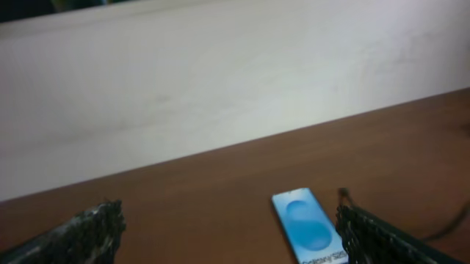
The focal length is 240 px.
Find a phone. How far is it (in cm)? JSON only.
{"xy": [313, 237], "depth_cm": 36.5}
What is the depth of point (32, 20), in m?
0.473
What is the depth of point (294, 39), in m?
0.582
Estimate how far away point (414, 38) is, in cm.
64.1
